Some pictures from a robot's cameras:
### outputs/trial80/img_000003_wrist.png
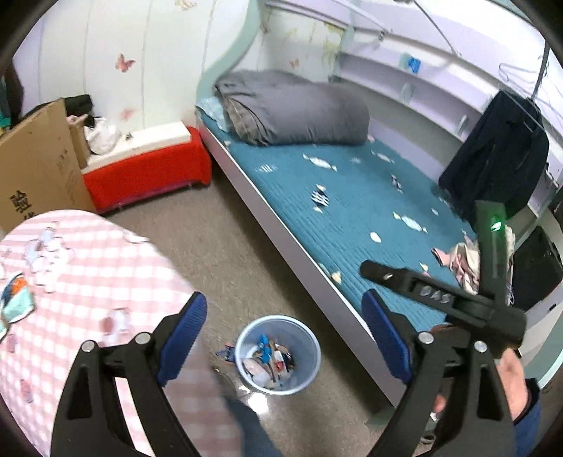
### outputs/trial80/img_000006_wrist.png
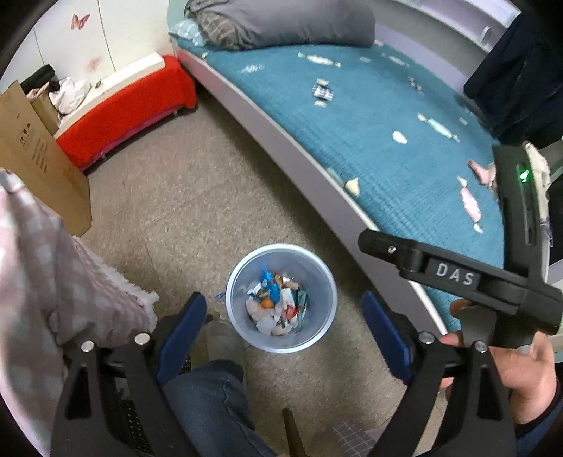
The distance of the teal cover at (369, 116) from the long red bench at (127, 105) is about 108.2 cm.
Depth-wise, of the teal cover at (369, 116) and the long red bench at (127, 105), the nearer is the teal cover.
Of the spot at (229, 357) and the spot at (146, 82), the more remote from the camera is the spot at (146, 82).
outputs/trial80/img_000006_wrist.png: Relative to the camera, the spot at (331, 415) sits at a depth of 55.7 cm.
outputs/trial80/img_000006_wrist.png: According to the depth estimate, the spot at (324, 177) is 42.7 cm from the camera.
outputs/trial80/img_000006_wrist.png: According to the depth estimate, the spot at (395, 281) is 38.7 cm from the camera.
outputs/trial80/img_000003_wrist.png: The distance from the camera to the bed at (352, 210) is 77.6 cm.
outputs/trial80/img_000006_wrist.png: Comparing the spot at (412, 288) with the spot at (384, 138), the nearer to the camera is the spot at (412, 288).
